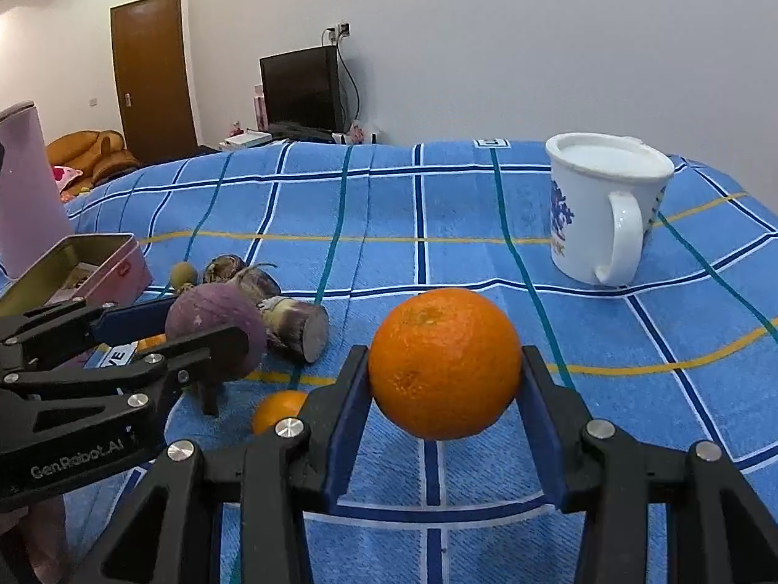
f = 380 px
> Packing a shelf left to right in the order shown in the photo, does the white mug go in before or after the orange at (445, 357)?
After.
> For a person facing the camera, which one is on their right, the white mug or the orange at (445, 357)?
The orange.
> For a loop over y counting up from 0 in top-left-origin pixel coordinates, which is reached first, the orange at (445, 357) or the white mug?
The white mug.
